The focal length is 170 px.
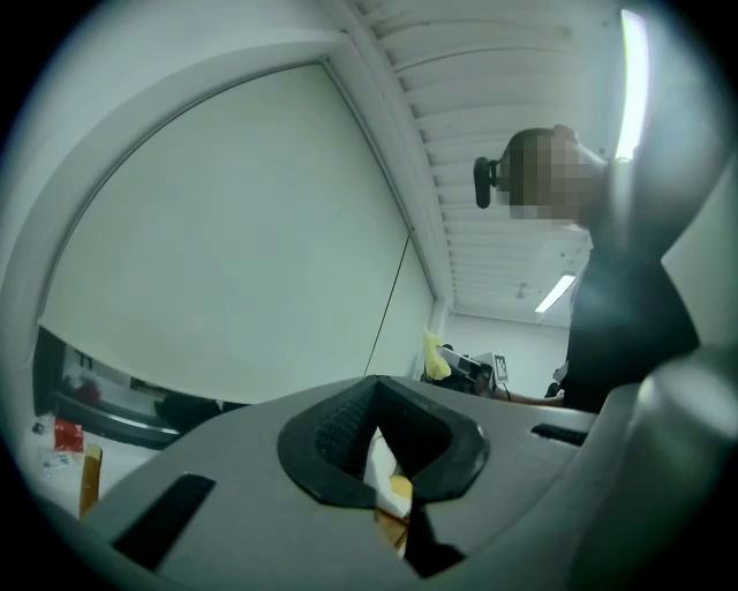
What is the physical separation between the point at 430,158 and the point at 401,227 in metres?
0.759

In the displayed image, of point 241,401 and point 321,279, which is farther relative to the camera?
point 321,279

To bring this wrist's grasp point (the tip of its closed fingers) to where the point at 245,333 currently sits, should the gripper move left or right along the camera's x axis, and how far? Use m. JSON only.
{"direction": "left", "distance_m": 0.504}

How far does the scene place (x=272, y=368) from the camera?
2.236ft

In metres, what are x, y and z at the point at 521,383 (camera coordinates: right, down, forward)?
(2.810, 1.727, 2.455)

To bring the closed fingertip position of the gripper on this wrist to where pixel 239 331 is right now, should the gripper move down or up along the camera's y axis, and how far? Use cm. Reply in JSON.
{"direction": "down", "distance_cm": 9.8}

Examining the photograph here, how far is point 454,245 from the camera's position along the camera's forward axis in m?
2.293

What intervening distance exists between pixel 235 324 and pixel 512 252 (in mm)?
2839

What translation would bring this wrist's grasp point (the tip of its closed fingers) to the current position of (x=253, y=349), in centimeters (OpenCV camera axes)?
(-49.2, 17.8, 49.8)

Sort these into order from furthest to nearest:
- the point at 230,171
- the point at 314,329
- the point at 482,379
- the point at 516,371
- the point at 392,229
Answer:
the point at 516,371 > the point at 392,229 > the point at 314,329 > the point at 230,171 > the point at 482,379

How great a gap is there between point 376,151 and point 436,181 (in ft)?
2.549

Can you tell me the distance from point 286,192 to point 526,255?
2.723 m

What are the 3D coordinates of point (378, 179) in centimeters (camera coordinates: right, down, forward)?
(5.1, -92.9, 128.6)

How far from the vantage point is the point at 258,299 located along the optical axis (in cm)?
62.5

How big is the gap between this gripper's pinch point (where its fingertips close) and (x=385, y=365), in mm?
1696

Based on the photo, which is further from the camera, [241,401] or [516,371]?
[516,371]

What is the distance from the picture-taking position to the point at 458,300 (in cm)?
355.5

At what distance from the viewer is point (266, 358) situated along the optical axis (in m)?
0.660

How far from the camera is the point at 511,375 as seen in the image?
261.9 centimetres

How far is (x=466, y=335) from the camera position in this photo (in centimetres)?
337.0

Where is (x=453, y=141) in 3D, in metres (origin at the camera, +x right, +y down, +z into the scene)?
(0.719, -1.339, 1.170)

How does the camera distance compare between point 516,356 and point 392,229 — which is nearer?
point 392,229

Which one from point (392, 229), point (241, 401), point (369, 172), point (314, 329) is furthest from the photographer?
point (392, 229)

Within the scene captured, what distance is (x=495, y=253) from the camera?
2.095 meters

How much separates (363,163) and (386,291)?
105.2 cm

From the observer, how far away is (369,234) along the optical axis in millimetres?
1241

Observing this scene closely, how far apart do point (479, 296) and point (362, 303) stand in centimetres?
283.5
